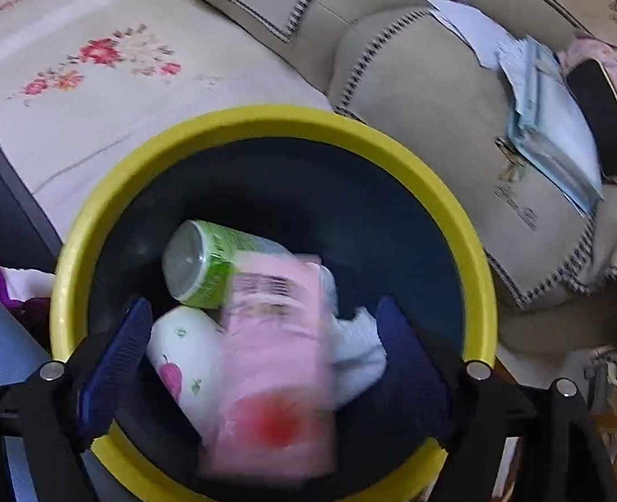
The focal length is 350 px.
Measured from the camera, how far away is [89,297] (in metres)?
0.131

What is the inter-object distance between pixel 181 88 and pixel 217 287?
69.8cm

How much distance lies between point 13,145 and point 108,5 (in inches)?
23.52

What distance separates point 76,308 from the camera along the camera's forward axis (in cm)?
11.8

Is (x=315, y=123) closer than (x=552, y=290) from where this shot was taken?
Yes

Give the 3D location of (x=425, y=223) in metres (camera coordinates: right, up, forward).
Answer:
(0.070, 0.015, 0.199)

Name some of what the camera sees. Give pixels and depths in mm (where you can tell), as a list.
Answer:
- white tissue (356, 354)
- green can (207, 264): 192 mm
- yellow-rimmed dark bin (128, 213): 148 mm
- white paper cup (187, 360): 183 mm
- pink strawberry milk carton (275, 365)

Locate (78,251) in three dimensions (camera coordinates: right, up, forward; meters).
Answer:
(-0.095, -0.003, 0.121)

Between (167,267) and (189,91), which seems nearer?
(167,267)

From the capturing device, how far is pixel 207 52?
769 mm

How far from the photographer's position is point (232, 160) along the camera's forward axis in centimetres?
17.8

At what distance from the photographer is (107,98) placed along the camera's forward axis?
2.175 feet

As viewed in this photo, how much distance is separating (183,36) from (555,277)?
42.09 inches

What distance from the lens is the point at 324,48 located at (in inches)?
26.04

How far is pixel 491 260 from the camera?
2.088 ft

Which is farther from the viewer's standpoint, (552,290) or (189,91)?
(189,91)

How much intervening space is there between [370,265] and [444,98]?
471 mm

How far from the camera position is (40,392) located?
5.8 cm
